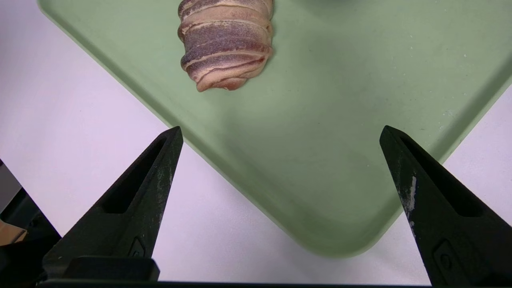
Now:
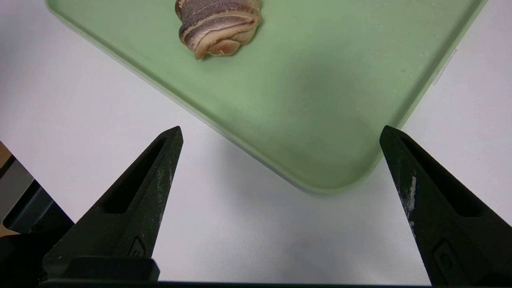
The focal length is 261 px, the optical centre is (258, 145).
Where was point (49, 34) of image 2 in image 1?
[43, 36]
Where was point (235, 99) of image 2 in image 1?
[238, 137]
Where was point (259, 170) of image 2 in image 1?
[257, 218]
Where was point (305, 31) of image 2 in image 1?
[318, 69]
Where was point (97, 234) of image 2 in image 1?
on the gripper
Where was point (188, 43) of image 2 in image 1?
[190, 74]
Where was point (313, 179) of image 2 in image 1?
[313, 236]
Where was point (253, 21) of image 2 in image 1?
[262, 59]
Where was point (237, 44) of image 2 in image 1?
[244, 80]
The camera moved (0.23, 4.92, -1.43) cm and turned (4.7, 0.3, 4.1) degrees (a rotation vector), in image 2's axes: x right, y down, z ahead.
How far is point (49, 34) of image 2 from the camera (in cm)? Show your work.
In image 1: (43, 36)
Lens distortion: small
Without the rotation = (43, 36) rotated by (-4.7, -0.3, -4.1) degrees = (40, 75)
Parallax in y = 75 - 34 = 41 px
Pixels from centre = 75 - 145 = -70 px
Depth = (focal length × move down - pixels from centre × move ahead) / parallax = (261 × 4.92 - (-70) × (-1.43)) / 41 = (1284.12 - 100.1) / 41 = 1184.02 / 41 = 28.9 cm
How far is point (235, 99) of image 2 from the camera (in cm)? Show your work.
In image 1: (238, 137)
Lens distortion: small
Without the rotation = (238, 137) rotated by (-4.7, -0.3, -4.1) degrees = (237, 160)
Parallax in y = 160 - 99 = 61 px
Pixels from centre = 160 - 145 = 15 px
Depth = (focal length × move down - pixels from centre × move ahead) / parallax = (261 × 4.92 - 15 × (-1.43)) / 61 = (1284.12 - (-21.45)) / 61 = 1305.57 / 61 = 21.4 cm
